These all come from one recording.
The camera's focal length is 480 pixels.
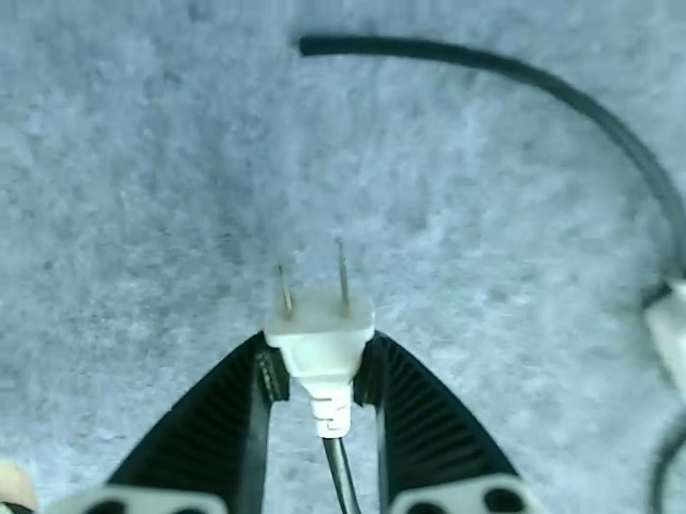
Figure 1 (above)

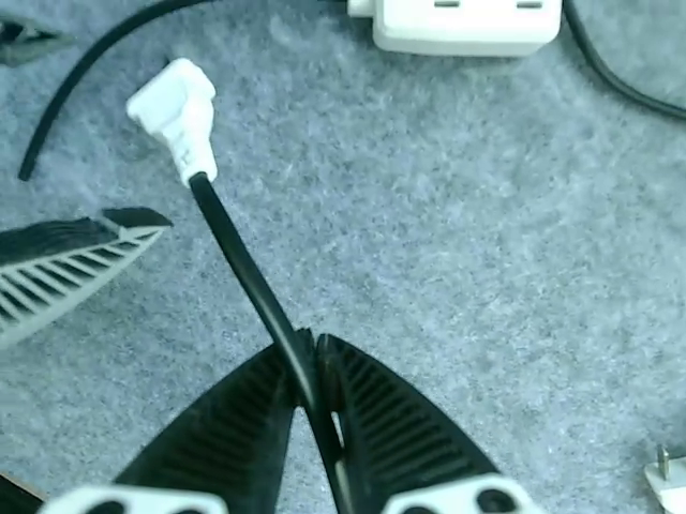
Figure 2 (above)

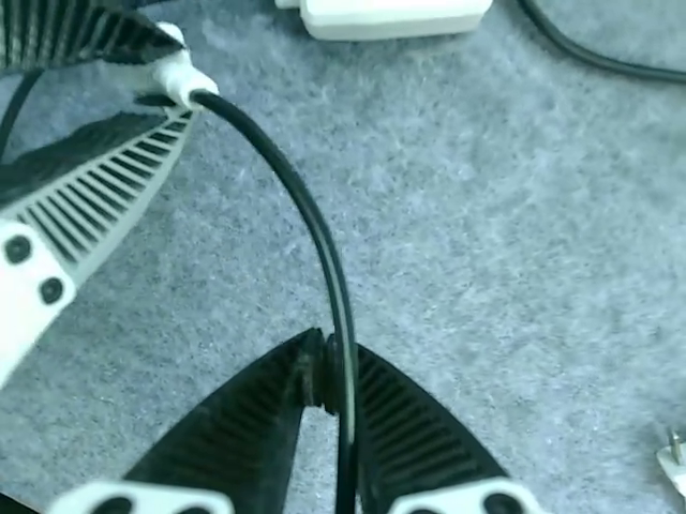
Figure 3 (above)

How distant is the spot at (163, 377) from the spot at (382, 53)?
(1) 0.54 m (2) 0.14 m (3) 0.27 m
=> 2
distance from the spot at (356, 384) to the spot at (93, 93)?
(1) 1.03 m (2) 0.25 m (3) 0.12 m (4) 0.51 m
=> 3
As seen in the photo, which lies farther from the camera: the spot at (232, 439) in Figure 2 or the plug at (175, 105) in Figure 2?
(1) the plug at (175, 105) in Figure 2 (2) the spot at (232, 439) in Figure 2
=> 1
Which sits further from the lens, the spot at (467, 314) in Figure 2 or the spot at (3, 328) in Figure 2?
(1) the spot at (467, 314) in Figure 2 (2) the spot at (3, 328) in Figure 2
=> 1
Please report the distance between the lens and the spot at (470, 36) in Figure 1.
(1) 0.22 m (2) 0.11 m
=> 2
